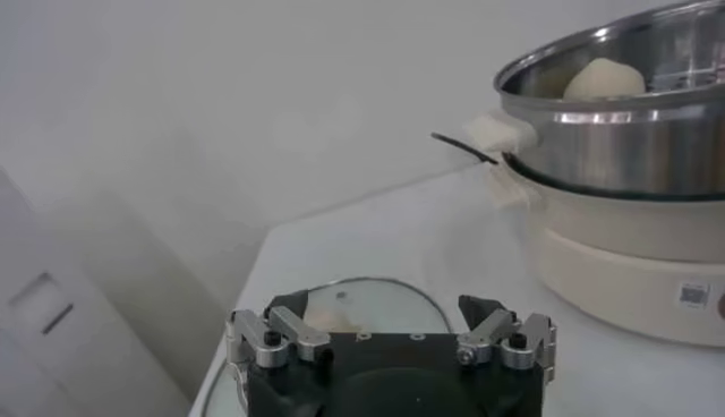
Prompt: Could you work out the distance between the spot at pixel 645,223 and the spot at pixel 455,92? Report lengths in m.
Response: 0.46 meters

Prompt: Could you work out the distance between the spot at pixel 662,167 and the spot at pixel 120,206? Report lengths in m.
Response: 0.86 meters

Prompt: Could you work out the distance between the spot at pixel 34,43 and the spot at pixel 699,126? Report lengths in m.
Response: 0.87 meters

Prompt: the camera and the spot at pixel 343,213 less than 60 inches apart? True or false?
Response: true

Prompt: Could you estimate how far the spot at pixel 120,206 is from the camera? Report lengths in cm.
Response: 75 centimeters

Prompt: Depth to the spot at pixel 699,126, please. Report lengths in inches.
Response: 8 inches

